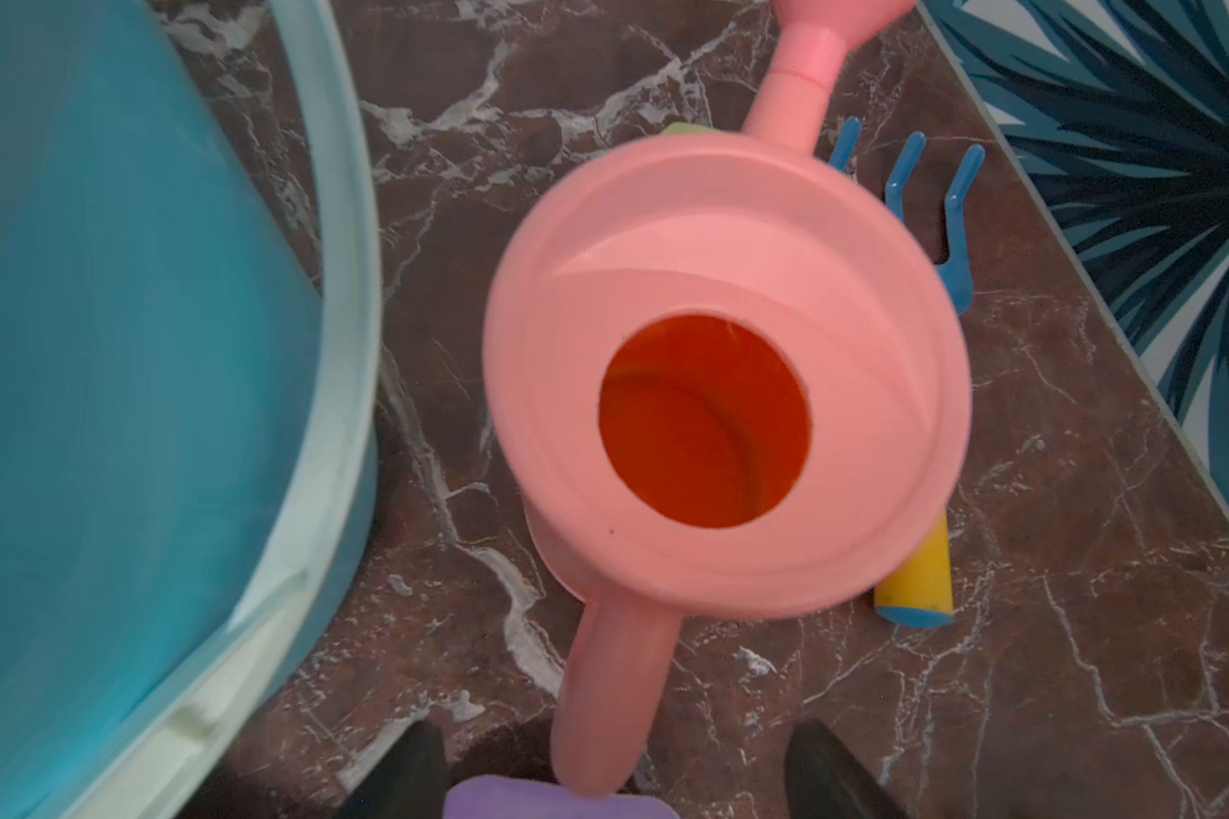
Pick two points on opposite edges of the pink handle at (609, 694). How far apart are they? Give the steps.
True size ~ 1.8 cm
Edges: (564, 682), (656, 708)
Apparent size = sqrt((656 - 564)**2 + (708 - 682)**2) = 96 px
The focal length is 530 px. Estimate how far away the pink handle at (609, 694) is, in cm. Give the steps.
Distance = focal length * true size / apparent size = 530 * 1.8 / 96 = 9.9 cm
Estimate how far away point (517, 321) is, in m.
0.101
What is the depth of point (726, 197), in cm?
11.2
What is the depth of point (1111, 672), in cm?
21.3
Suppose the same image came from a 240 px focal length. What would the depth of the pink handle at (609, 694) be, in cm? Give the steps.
Distance = focal length * true size / apparent size = 240 * 1.8 / 96 = 4.5 cm
